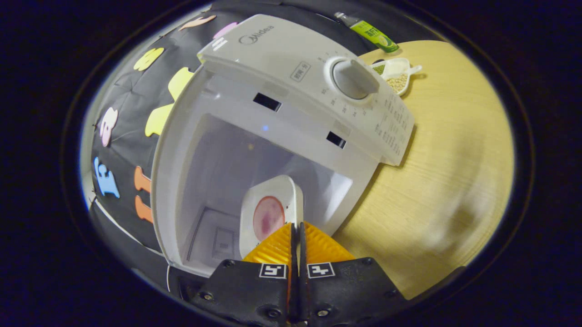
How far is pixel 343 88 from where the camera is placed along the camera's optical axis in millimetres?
89

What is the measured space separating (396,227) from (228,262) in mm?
171

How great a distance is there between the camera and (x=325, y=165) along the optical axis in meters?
0.15

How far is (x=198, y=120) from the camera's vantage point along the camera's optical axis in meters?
0.09

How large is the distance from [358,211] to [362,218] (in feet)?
0.04

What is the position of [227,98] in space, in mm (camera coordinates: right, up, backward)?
(-52, 62, -96)

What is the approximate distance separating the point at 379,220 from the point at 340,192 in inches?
2.67

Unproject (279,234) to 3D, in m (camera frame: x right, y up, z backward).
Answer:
(-0.012, -0.067, -0.114)

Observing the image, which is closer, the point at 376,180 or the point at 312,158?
the point at 312,158

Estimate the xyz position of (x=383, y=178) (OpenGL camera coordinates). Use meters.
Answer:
(0.123, -0.018, -0.172)

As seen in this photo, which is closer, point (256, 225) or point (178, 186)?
point (178, 186)

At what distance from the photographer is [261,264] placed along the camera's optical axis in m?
0.06

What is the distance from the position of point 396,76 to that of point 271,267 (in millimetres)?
352

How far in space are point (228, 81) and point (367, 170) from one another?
18.0 centimetres

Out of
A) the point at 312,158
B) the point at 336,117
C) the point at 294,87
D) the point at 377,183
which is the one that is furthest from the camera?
the point at 377,183

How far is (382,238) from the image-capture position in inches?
5.16

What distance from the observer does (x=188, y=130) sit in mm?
92

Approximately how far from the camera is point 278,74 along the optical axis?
3.05 inches

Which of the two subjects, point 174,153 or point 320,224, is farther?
point 320,224

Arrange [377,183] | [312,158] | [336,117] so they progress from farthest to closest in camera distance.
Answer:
[377,183], [312,158], [336,117]

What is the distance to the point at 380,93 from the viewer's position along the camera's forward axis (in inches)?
4.04

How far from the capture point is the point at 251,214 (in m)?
0.23

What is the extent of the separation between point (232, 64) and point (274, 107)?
5.4cm
